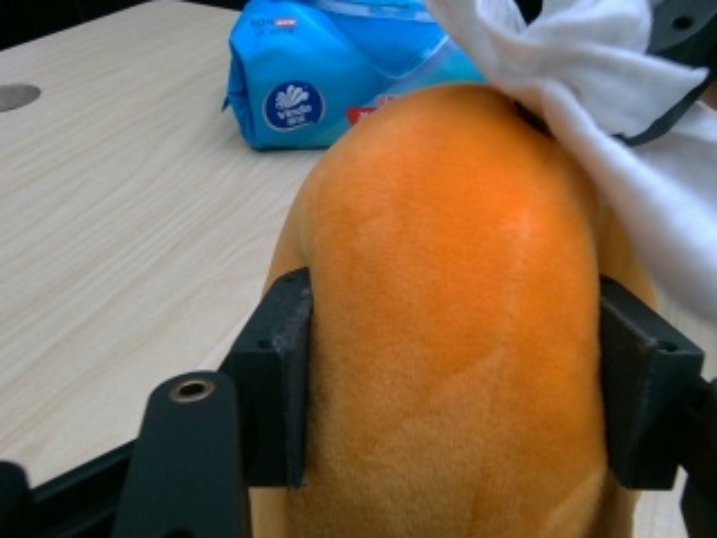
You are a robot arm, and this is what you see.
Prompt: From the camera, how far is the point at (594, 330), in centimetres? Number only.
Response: 7.6

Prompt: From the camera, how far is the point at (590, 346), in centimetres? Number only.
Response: 7.4

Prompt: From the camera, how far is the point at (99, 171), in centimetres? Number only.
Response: 30.6

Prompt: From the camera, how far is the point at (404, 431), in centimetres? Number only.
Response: 6.5

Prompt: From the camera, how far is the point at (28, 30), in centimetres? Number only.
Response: 148.1

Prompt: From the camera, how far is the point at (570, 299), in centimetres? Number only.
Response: 7.3

